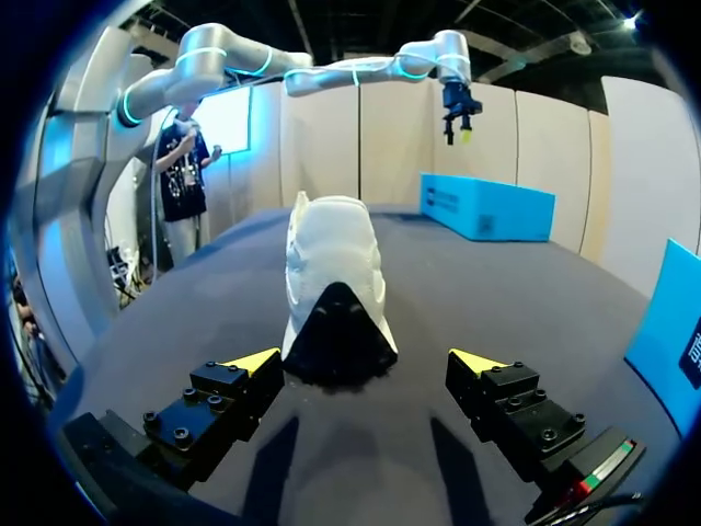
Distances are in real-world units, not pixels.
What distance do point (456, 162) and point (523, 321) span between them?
1963mm

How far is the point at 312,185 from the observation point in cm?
175.5

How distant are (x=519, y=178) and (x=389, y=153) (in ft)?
3.94

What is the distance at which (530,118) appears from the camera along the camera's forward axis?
51.90 inches

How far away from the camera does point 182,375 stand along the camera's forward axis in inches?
5.35

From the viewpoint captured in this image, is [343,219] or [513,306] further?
[513,306]

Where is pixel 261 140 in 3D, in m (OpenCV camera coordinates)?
(-0.923, -1.140, 1.658)

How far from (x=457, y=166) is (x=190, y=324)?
6.959 feet

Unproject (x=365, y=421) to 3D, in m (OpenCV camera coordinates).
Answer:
(0.000, 0.097, 0.124)

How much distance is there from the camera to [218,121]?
4.590ft

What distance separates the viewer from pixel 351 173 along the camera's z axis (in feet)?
5.30

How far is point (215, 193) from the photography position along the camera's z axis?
1.69m

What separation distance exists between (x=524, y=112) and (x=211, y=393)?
2.44m

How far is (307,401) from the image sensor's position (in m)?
0.14

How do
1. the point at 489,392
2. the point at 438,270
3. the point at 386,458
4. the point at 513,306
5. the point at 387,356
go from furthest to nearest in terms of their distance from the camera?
1. the point at 438,270
2. the point at 513,306
3. the point at 387,356
4. the point at 386,458
5. the point at 489,392

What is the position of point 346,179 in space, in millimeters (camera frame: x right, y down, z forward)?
(-143, -683, 1643)

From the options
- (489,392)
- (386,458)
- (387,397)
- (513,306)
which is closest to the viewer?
(489,392)

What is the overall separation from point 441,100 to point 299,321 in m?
2.24

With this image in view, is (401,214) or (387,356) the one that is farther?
(401,214)

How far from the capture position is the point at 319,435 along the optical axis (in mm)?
113

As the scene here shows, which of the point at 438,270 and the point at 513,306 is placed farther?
the point at 438,270

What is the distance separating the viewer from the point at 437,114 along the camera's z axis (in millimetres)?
1653

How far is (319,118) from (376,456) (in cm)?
196.5
